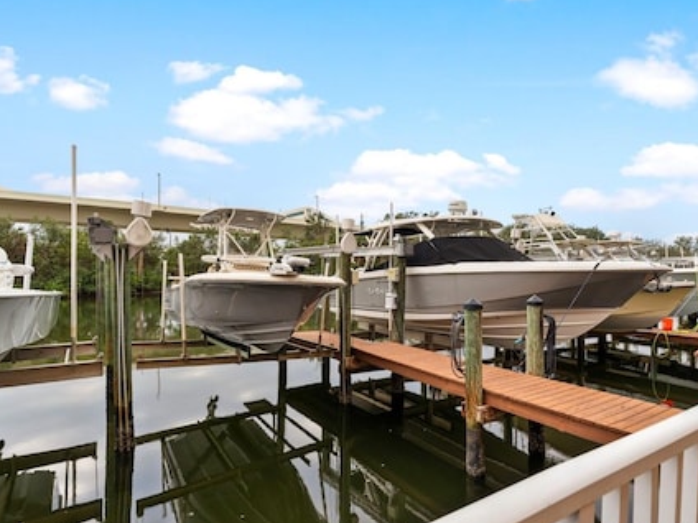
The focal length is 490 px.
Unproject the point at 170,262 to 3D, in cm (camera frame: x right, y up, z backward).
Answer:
(-1181, -10, -3381)

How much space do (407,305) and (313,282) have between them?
10.9 ft

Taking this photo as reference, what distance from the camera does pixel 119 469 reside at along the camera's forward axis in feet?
18.4

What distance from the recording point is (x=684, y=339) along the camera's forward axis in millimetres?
9312

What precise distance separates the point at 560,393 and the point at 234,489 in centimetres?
356

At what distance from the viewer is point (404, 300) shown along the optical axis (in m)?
8.65

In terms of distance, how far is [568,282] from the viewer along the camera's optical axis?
7.30 metres

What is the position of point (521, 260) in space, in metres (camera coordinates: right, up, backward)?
(3.02, 0.01, -8.40)

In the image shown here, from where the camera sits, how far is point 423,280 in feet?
28.7

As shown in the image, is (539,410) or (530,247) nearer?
(539,410)

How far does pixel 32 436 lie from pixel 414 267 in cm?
622

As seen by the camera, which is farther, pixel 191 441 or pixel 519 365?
pixel 519 365

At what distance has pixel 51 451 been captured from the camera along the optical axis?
6.16m

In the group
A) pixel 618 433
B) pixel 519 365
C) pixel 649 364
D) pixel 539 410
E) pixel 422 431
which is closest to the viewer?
pixel 618 433

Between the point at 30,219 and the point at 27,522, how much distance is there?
3224cm

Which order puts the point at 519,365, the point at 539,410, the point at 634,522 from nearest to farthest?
the point at 634,522
the point at 539,410
the point at 519,365

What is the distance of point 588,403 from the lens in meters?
4.34

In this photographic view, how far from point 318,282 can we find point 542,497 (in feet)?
19.1

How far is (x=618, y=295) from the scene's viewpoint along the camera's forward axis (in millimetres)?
7590

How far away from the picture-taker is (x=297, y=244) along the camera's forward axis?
3196 cm

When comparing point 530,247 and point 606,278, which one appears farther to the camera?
point 530,247

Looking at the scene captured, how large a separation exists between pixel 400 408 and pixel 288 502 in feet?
9.06

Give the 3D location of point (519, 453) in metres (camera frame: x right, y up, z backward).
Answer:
(2.17, -2.44, -6.07)
